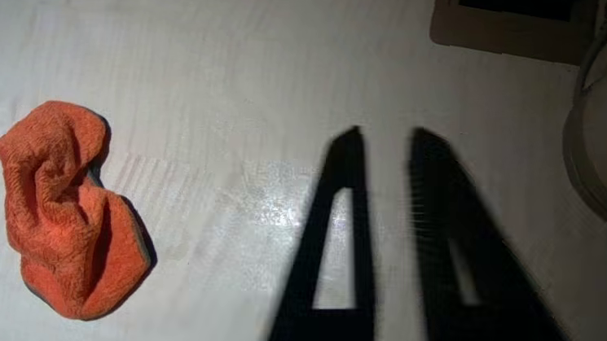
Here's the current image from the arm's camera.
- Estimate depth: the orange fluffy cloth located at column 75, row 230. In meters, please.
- About 0.396 m from the camera.
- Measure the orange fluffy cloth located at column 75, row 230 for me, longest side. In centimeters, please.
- My estimate is 17.5 cm.
